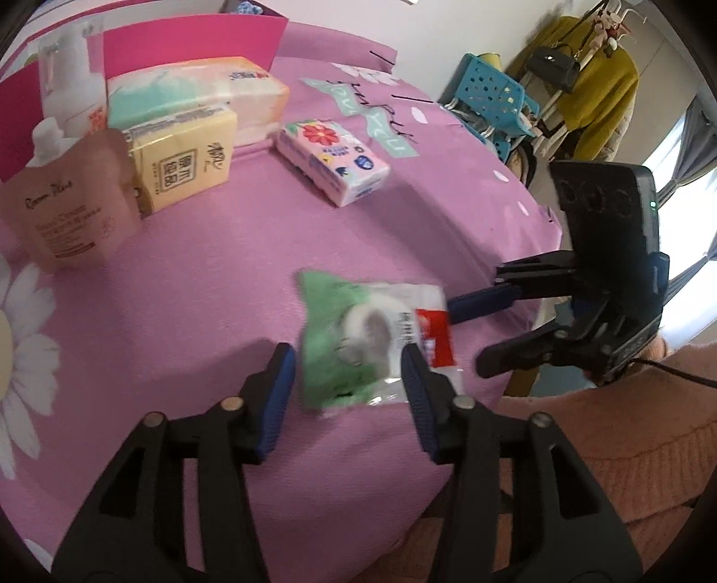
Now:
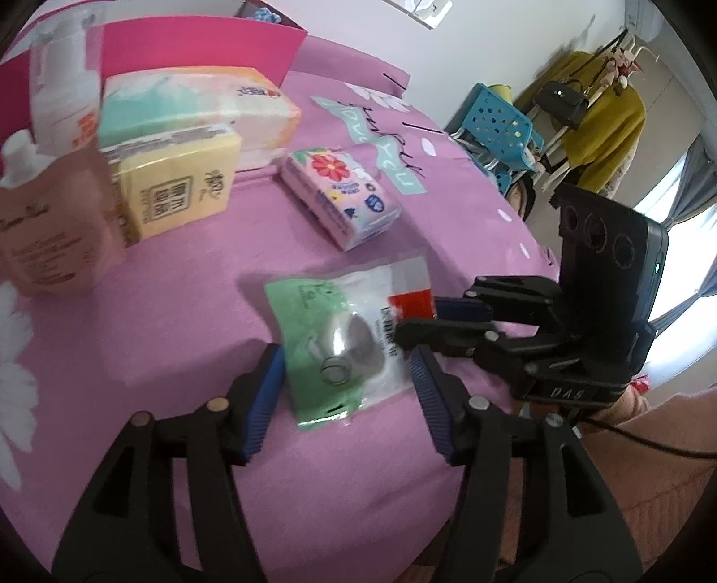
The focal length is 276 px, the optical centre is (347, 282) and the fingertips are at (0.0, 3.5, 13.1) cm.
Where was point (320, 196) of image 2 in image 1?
[312, 160]
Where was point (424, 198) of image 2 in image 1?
[417, 161]
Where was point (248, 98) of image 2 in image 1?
[240, 81]
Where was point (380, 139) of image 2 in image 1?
[369, 110]
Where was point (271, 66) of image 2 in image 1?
[258, 53]
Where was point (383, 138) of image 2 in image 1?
[373, 109]
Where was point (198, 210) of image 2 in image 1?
[203, 181]
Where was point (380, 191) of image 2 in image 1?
[369, 153]
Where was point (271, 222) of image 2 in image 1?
[271, 190]
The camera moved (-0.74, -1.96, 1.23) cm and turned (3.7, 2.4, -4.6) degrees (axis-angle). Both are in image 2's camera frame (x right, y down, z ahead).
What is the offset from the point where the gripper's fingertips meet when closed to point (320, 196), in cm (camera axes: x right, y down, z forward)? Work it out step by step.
Same point in image 1: (312, 160)
Lens distortion: too large to triangulate
Depth ≈ 16.4 cm
Right of the camera ≈ -1.7 cm
Down from the camera ≈ -5.3 cm
From the fingertips = (right, down, depth) - fingertips = (-1.7, -5.3, 16.4) - (0.0, 3.5, 13.1) = (-1.7, -8.8, 3.3) cm
Between the fingers? no
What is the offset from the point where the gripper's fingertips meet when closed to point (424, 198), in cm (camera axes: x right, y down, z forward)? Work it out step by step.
Same point in image 1: (417, 161)
Lens distortion: too large to triangulate
Depth ≈ 26.8 cm
Right of the camera ≈ 8.0 cm
Down from the camera ≈ -8.6 cm
From the fingertips = (right, down, depth) - fingertips = (8.0, -8.6, 26.8) - (0.0, 3.5, 13.1) = (8.0, -12.1, 13.7) cm
Between the fingers? no
